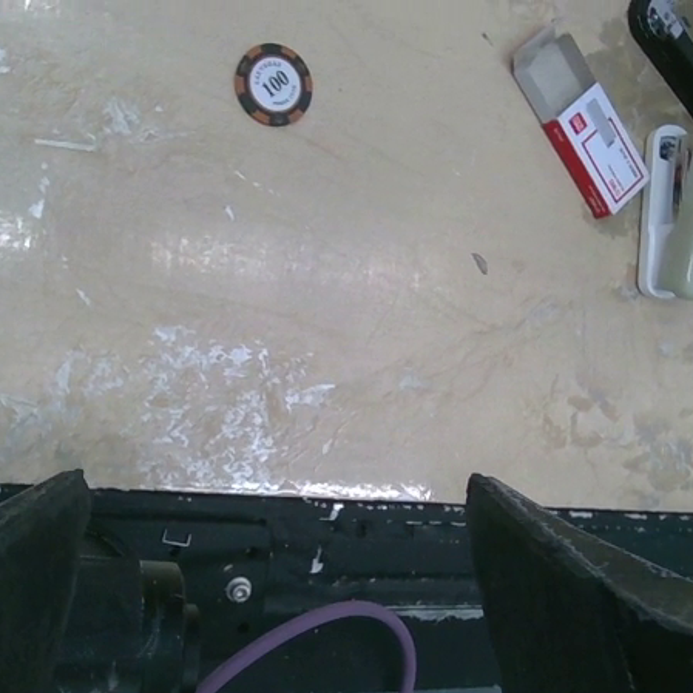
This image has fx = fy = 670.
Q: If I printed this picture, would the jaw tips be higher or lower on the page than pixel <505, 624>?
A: Higher.
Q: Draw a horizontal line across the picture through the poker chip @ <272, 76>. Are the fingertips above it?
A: No.
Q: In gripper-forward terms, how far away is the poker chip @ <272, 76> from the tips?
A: Roughly 25.1 cm.
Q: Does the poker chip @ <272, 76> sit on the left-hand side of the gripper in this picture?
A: Yes.
